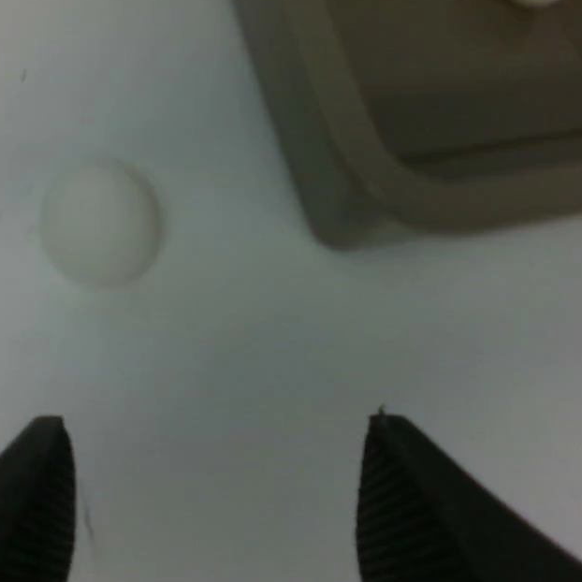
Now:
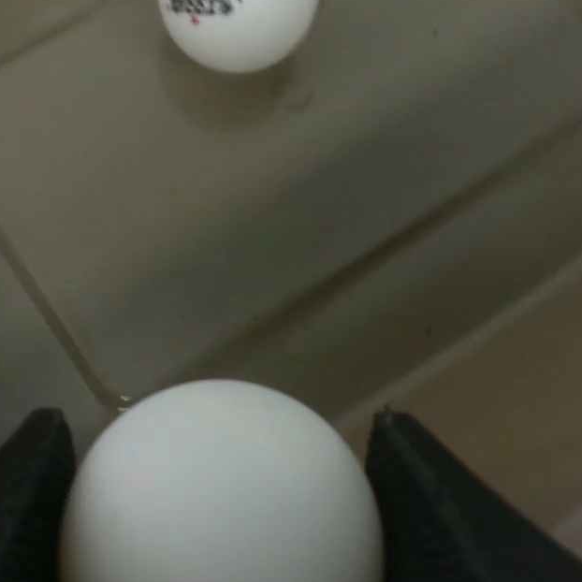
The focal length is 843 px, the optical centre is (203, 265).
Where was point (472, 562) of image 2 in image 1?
on the gripper
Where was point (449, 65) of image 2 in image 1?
out of view
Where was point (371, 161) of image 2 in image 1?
[543, 143]
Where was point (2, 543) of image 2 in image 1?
on the gripper
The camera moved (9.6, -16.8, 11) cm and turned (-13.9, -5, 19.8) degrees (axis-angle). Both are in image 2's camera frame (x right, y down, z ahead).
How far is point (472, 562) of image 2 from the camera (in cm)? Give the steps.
Match in image 1: it moves with the camera, so can't triangulate
Depth by eye ≈ 7.8 cm
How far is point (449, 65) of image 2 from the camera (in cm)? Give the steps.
Match in image 1: out of view, so can't triangulate
Depth by eye ≈ 23.9 cm
